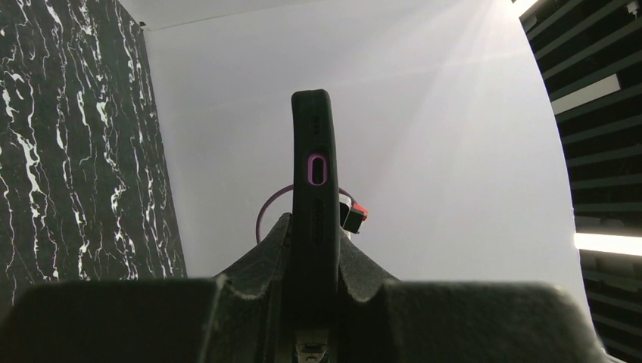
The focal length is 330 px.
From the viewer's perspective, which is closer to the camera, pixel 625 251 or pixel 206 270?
pixel 206 270

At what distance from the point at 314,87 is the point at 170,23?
1.312 ft

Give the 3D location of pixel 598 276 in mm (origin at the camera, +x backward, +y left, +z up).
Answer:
(-2222, -1950, -632)

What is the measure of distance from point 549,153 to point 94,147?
3.127 ft

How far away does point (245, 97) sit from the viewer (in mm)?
814

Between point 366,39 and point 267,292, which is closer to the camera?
point 267,292

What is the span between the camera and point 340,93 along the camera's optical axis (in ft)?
2.669

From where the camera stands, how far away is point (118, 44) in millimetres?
627

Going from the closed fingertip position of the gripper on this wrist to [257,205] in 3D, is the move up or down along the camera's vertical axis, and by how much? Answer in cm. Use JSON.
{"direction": "down", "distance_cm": 3.2}

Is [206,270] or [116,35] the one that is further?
[206,270]

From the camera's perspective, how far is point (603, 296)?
2.225m

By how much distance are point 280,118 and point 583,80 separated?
198.1 centimetres

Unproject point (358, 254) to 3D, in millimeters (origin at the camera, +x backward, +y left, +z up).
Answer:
(-97, -13, -21)

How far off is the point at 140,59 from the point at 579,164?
2.551 meters

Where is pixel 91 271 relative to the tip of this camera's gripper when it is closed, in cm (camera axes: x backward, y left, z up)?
(-25.9, 27.9, -9.2)

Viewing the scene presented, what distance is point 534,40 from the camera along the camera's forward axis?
2.143 metres

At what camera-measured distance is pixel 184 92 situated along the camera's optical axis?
80.7 cm

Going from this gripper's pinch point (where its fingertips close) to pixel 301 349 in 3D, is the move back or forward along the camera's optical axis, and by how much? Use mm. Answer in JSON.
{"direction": "back", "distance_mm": 57}

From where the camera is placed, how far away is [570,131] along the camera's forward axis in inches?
81.46

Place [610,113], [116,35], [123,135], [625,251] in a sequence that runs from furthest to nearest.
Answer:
[625,251], [610,113], [116,35], [123,135]

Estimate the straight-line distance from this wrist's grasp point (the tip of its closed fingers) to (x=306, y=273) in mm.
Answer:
63

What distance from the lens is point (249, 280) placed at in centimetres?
7.6

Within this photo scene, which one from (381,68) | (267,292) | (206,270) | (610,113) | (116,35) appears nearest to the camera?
(267,292)

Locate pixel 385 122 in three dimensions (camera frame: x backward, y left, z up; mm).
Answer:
(-802, -173, 152)

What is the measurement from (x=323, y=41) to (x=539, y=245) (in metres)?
0.730

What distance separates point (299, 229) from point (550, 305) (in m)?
0.066

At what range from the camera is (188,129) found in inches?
31.33
